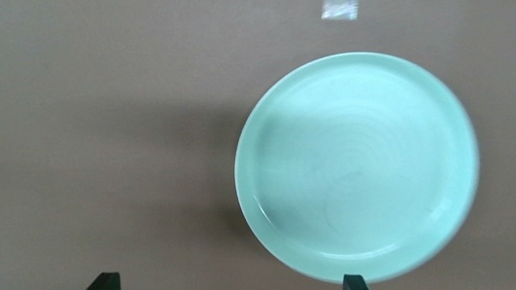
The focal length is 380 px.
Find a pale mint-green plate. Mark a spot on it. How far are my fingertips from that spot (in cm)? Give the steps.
Where the fingertips would meet: at (233, 283), depth: about 16.4 cm
Pale mint-green plate: at (356, 167), depth: about 30.3 cm
Forward = object depth - fingertip depth = 30.3 - 16.4 = 13.9 cm
Right of the fingertips: about 9.0 cm
Down from the fingertips: about -4.0 cm
Distance = sqrt(forward^2 + right^2 + down^2) = sqrt(13.9^2 + 9.0^2 + (-4.0)^2) = 17.0 cm
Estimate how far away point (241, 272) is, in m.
0.330
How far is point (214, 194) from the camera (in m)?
0.315
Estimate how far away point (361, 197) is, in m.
0.308
